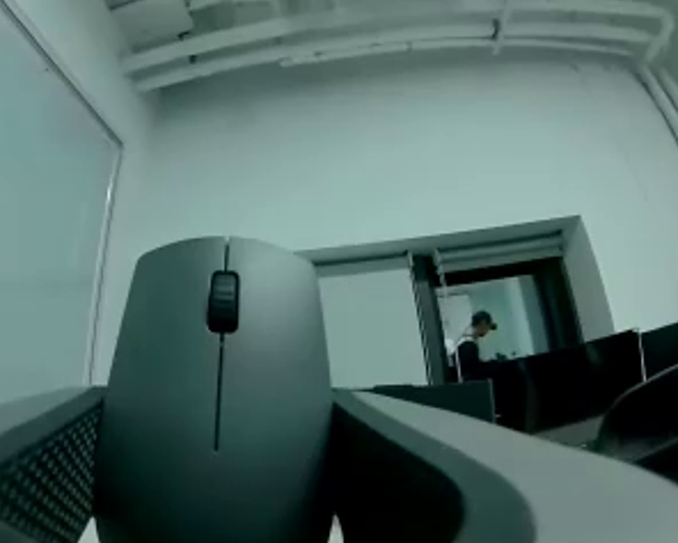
In this image, the depth of pixel (445, 124) is roughly 1.8 m.
The actual distance between pixel (445, 124) and pixel (37, 285) is close to 2.0 m.
Pixel (349, 287) and pixel (237, 97) sit about 1.3 m from each other.
Pixel (37, 285) lies at roughly 0.9 m from the camera.
